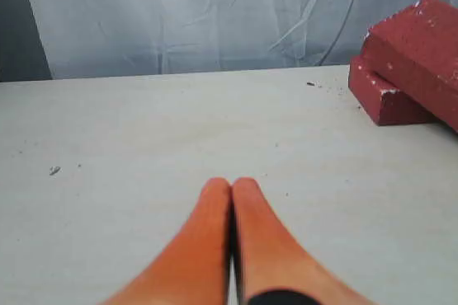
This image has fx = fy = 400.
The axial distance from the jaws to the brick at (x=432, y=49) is 14.4 inches.
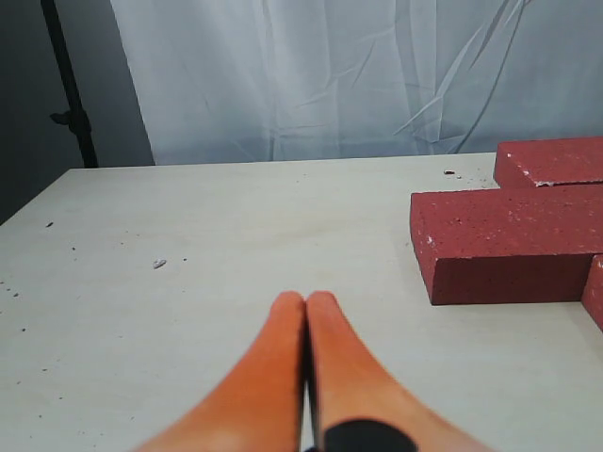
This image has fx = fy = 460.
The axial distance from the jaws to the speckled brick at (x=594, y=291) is 8.9 inches.
